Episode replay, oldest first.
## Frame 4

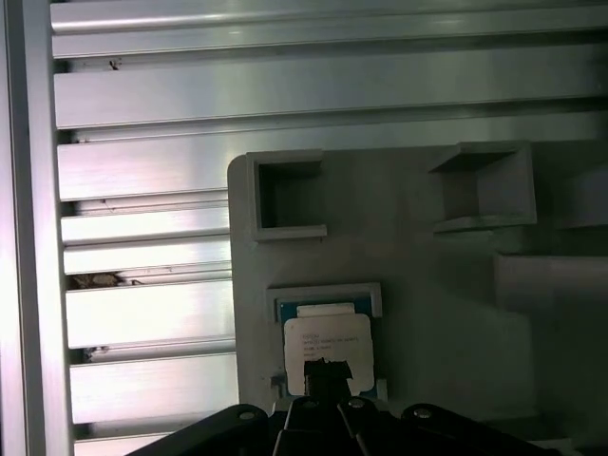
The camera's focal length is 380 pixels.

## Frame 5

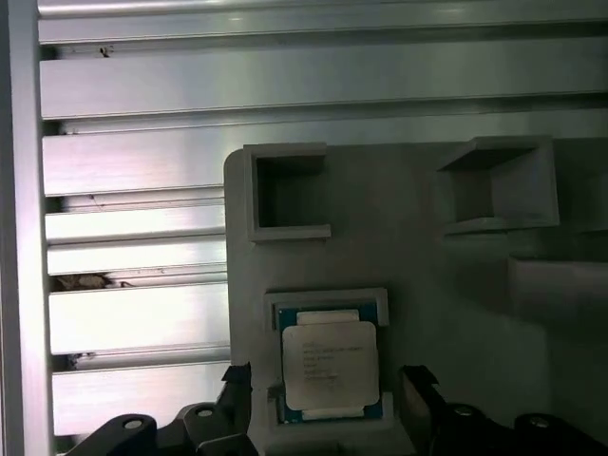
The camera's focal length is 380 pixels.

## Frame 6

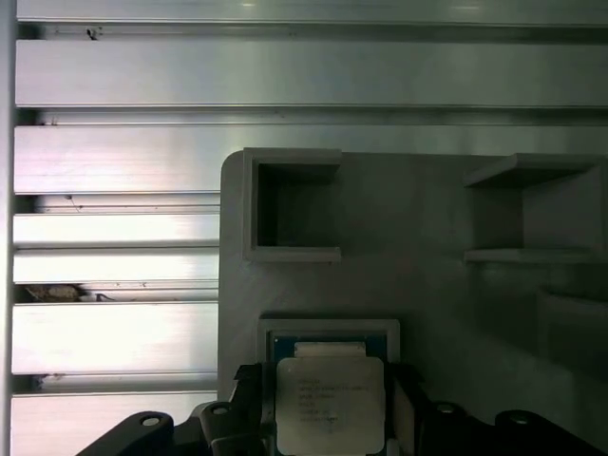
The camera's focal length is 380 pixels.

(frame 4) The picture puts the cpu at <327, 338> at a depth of 7.2 inches.
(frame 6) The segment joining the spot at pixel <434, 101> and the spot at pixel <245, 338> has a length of 5.4 inches.
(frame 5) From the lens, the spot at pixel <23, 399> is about 7.3 inches away.
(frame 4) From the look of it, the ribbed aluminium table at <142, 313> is 8.0 inches from the camera.
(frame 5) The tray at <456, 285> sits 7.4 inches from the camera.
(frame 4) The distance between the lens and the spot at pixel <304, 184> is 7.9 inches.
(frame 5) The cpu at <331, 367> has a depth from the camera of 6.7 inches.
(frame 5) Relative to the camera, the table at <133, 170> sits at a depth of 7.5 inches.
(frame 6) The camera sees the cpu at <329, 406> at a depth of 5.6 inches.
